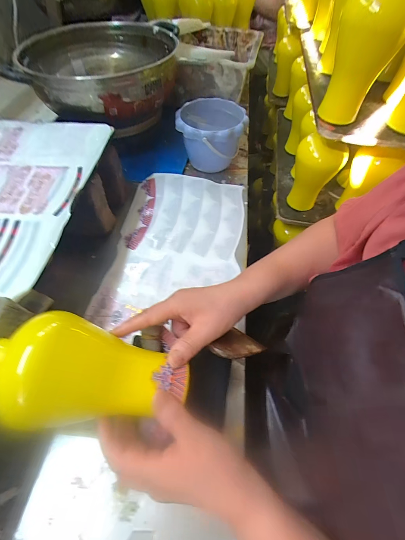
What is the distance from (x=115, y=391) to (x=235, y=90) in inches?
34.85

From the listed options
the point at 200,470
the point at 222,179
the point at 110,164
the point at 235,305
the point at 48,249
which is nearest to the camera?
the point at 200,470

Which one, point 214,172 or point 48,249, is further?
point 214,172

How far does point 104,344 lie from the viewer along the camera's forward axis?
254mm

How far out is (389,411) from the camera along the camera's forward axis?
0.608 feet

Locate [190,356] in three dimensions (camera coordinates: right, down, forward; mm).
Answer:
(-13, 92, 272)

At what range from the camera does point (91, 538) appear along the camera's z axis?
0.279 meters

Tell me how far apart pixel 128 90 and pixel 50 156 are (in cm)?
20.4

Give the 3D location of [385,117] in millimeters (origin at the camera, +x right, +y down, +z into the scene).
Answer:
(350, -290, 486)

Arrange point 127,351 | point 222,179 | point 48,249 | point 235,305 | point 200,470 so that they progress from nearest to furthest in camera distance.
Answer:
point 200,470, point 127,351, point 235,305, point 48,249, point 222,179

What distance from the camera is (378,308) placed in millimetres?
203

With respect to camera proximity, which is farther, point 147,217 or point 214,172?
point 214,172

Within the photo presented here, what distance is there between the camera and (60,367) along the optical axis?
0.762 feet

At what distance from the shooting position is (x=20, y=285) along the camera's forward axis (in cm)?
30.1

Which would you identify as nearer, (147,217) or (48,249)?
(48,249)

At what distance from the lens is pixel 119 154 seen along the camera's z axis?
64.4 centimetres

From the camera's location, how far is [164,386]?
25.2 centimetres

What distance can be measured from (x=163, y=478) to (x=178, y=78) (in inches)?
35.39

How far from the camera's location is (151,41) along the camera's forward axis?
0.649m

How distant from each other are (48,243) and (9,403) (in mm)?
194

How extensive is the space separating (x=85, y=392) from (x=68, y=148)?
404 millimetres

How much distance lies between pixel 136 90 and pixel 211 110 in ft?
0.667

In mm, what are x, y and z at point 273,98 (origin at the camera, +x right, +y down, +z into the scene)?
(314, -761, 1128)
